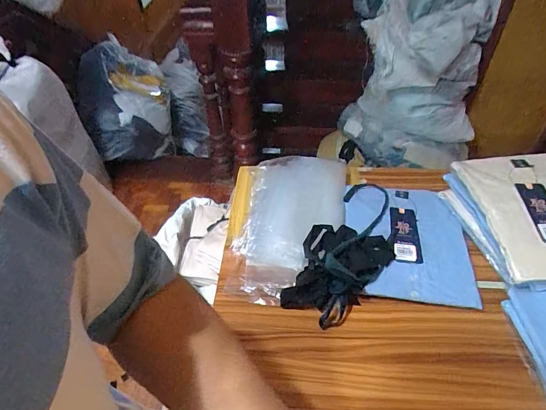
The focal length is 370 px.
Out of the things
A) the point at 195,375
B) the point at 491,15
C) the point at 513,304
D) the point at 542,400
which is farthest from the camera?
the point at 491,15

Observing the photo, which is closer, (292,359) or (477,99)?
(292,359)

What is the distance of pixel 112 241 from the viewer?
296mm

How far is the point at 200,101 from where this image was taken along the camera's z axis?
2307mm

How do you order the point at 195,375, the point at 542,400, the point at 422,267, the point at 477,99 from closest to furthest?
the point at 195,375 → the point at 542,400 → the point at 422,267 → the point at 477,99

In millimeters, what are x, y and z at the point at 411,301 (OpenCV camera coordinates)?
(219, 153, 582)

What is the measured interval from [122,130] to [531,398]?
191.9cm

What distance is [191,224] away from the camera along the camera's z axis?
116.5 centimetres

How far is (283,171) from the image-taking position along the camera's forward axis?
0.762m

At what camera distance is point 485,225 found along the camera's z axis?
0.629 metres

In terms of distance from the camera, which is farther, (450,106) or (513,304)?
(450,106)

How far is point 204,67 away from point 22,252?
149.9 centimetres

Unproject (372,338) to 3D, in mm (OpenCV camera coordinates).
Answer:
(150, 201, 552)

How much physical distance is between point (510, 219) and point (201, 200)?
913mm

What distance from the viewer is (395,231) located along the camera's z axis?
65.1 centimetres

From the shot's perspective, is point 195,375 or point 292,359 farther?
point 292,359

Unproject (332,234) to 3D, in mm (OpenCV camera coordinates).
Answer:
(103, 51, 634)

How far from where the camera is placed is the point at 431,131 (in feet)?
4.830

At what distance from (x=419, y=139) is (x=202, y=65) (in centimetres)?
95.4

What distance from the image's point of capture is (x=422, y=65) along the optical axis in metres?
1.258

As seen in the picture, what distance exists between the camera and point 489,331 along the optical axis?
55.0 centimetres

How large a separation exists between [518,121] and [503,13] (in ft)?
1.362

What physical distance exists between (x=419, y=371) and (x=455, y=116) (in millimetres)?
1179
